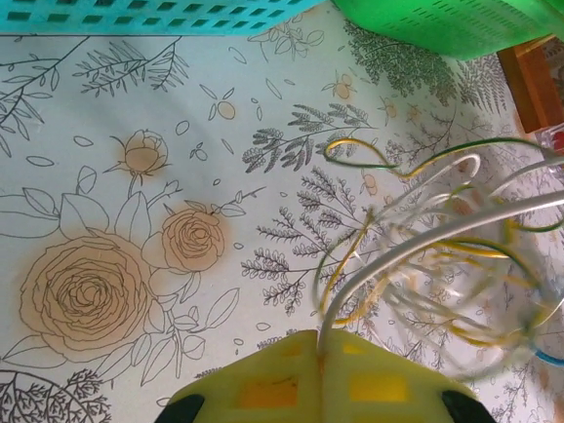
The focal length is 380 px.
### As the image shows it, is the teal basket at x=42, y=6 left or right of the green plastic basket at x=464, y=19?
left

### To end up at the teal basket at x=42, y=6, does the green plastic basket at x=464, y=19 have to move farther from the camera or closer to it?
closer

